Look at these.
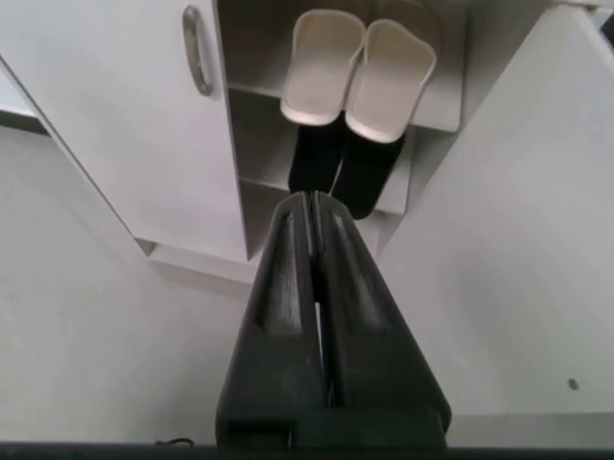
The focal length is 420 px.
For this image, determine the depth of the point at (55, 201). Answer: Close to 110.7 cm.
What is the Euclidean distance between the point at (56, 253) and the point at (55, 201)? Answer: I'd say 15.7 cm.
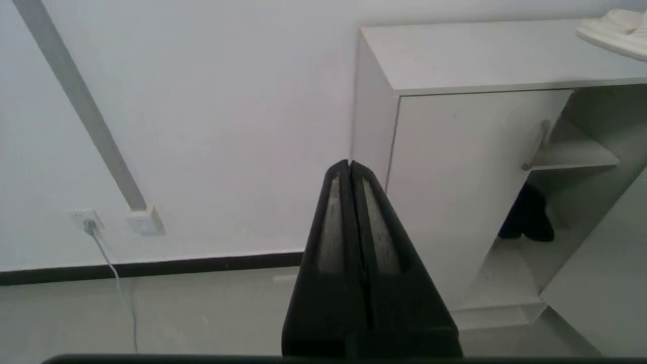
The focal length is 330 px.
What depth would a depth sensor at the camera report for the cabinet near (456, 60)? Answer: Close to 50.2 cm.
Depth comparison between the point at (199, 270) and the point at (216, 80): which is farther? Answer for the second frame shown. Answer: I think the point at (199, 270).
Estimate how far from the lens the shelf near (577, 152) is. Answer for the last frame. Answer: Around 68.6 cm.
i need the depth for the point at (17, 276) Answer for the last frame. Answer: It's about 109.2 cm away.
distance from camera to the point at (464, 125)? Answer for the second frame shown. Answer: 47.4 cm from the camera.
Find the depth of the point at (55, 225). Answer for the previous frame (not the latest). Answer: About 108.2 cm from the camera.
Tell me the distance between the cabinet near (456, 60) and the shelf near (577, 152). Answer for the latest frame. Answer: That's roughly 39.7 cm.
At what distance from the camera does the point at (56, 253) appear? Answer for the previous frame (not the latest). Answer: 105.3 cm, roughly.
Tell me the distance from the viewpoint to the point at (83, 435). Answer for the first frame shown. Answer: Around 90.8 cm.
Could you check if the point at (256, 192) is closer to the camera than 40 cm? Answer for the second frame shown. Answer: no
